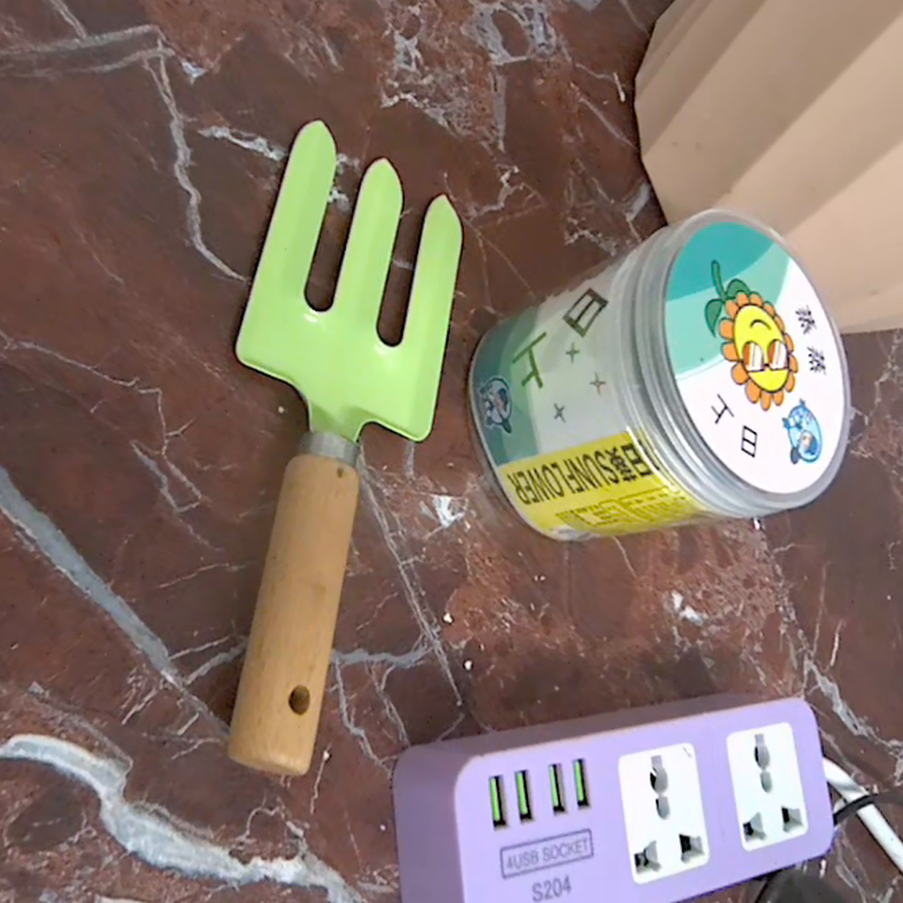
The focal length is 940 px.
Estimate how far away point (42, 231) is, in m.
0.262
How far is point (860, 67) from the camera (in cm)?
29.7
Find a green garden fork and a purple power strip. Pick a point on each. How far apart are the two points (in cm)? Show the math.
Green garden fork: pixel (364, 382), depth ≈ 29.6 cm
Purple power strip: pixel (568, 828), depth ≈ 26.9 cm
Gap in the image plane ≈ 13.4 cm
Depth gap = 29.6 - 26.9 = 2.7 cm
Total distance = sqrt(gap in the image plane^2 + depth gap^2) = sqrt(13.4^2 + 2.7^2) = 13.7 cm
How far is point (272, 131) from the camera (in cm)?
30.7
